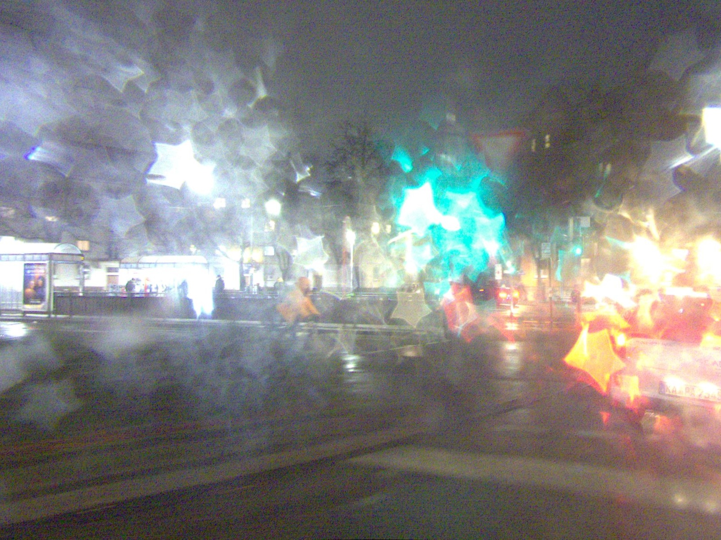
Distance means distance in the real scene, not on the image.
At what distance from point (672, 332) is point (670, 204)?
32436 millimetres

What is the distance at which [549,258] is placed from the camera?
1996 centimetres

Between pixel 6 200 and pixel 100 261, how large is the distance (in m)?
10.5

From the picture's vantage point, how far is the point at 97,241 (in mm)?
53932

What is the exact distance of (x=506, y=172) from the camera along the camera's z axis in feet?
21.0

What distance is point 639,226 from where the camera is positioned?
32568 millimetres

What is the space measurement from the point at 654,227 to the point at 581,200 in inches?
301

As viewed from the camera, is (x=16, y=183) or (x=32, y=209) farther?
(x=32, y=209)

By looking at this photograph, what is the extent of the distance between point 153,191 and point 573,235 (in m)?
55.1

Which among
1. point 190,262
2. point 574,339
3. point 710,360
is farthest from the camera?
point 190,262

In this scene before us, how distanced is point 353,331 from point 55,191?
52.4 meters

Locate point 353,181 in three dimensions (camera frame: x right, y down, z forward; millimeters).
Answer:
(-546, -7727, 40331)

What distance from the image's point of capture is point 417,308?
13298mm

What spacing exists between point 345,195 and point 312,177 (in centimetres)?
363

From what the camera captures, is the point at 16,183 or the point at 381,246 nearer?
the point at 16,183

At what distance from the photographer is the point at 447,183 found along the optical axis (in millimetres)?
6506

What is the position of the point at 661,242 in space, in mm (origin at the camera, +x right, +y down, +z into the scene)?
(21351, -1862, 30636)

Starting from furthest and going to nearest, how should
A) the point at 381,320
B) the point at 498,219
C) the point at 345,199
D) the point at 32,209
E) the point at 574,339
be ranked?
the point at 32,209, the point at 345,199, the point at 381,320, the point at 574,339, the point at 498,219

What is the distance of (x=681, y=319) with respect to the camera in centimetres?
420

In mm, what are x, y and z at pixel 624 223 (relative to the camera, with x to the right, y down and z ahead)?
(20550, -3458, 33653)

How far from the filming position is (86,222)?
53414mm

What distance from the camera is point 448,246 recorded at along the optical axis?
6658 mm

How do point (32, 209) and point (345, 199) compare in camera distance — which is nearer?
point (345, 199)
